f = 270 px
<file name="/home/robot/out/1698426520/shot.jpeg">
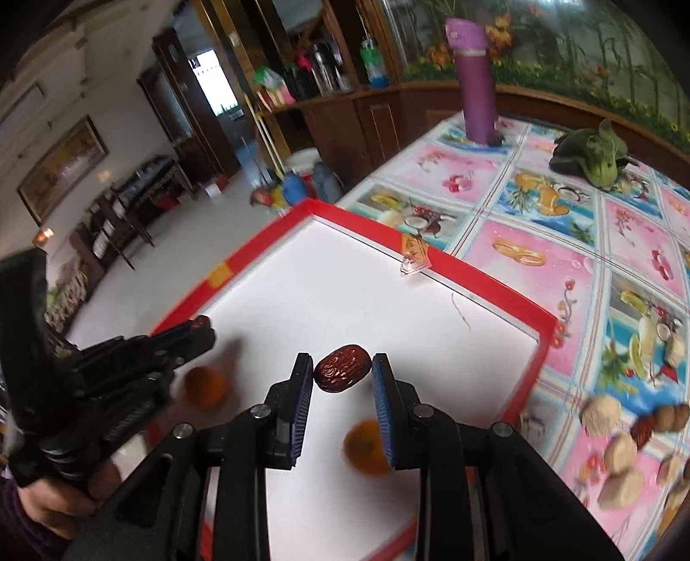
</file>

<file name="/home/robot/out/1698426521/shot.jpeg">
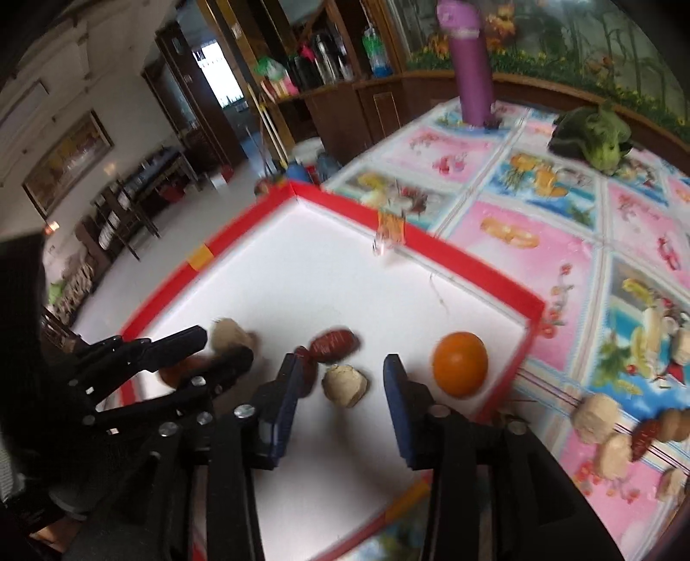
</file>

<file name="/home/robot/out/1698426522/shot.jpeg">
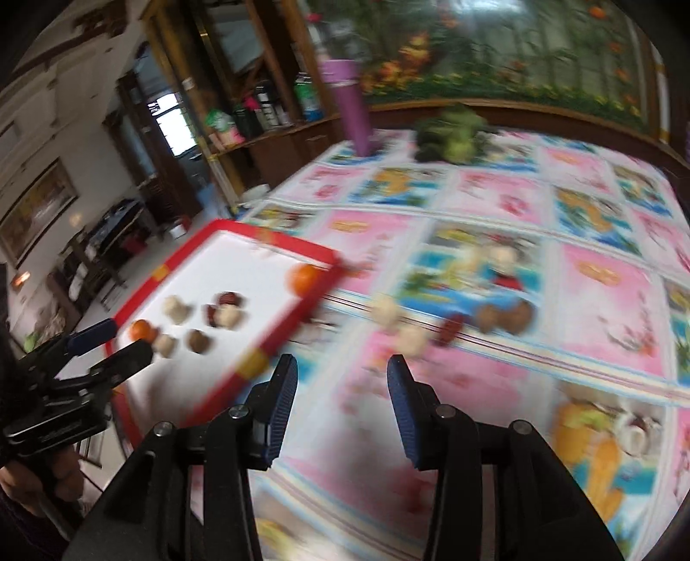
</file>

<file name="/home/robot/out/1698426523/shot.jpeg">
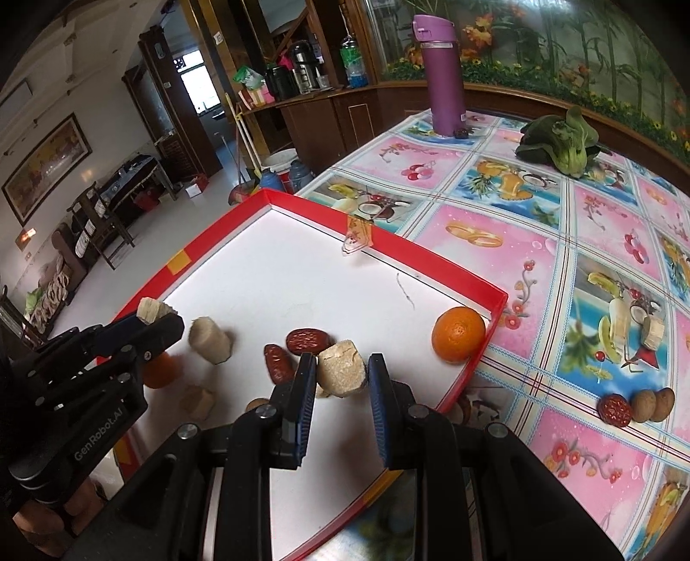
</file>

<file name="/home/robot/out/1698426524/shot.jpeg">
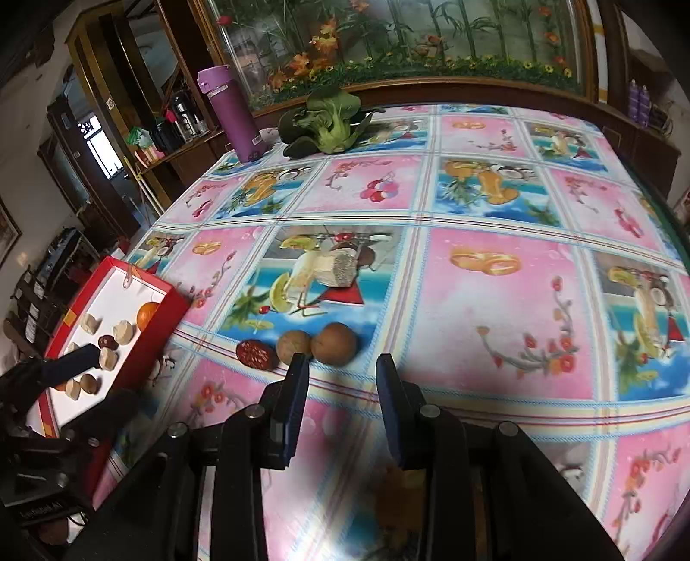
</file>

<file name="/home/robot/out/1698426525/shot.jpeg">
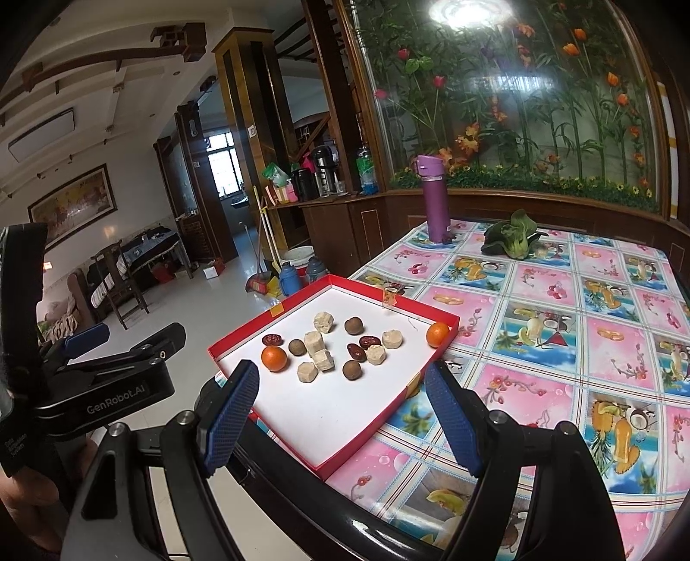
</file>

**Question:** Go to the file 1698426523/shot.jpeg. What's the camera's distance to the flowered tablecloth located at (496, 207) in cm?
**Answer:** 22.1 cm

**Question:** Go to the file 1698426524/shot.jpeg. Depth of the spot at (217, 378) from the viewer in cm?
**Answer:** 16.3 cm

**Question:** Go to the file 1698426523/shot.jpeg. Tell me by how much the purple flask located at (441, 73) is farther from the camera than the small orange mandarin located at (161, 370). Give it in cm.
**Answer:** 12.7 cm

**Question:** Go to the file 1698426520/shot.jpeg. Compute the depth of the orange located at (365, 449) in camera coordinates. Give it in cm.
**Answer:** 11.3 cm

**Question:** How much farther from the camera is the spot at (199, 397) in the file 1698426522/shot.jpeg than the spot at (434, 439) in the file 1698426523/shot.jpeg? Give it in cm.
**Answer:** 12.7 cm

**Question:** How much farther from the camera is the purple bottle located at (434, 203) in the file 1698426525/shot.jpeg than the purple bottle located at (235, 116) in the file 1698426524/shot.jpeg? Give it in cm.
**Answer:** 20.3 cm

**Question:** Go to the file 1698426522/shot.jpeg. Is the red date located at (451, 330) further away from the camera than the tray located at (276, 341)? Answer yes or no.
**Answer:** no

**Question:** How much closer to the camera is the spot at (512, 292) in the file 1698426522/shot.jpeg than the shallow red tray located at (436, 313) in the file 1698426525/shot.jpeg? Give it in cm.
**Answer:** 16.5 cm

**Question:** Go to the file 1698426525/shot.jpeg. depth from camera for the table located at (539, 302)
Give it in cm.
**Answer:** 33.7 cm

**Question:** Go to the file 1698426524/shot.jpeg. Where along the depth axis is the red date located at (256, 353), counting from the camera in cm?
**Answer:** 15.1 cm

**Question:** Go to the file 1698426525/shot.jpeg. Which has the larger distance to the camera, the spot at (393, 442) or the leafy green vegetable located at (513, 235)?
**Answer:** the leafy green vegetable located at (513, 235)

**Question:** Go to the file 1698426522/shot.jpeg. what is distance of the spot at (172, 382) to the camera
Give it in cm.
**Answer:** 20.8 cm

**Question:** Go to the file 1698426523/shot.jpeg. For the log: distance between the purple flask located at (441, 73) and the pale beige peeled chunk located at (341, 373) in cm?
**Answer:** 43.1 cm

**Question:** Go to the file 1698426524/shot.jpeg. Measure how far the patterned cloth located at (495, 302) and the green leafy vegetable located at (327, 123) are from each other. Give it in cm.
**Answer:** 30.6 cm

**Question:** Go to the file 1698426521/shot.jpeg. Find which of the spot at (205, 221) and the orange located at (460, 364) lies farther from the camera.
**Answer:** the spot at (205, 221)

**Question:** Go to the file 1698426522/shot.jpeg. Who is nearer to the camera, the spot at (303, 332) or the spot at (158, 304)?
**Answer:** the spot at (303, 332)

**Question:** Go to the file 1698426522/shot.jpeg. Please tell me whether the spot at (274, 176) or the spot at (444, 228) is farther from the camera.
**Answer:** the spot at (274, 176)

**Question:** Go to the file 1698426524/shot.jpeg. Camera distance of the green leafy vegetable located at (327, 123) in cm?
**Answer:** 30.6 cm

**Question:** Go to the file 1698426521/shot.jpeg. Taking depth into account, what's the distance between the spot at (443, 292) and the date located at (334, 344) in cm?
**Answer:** 7.8 cm

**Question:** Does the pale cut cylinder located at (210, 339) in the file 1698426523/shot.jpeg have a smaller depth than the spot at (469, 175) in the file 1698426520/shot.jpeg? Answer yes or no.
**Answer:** yes

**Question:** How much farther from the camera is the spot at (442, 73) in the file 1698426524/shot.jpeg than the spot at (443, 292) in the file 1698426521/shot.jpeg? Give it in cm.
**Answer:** 61.2 cm

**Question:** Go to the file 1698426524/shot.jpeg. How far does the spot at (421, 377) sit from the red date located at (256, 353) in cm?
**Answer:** 9.6 cm

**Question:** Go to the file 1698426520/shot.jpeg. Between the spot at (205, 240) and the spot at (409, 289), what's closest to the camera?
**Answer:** the spot at (409, 289)

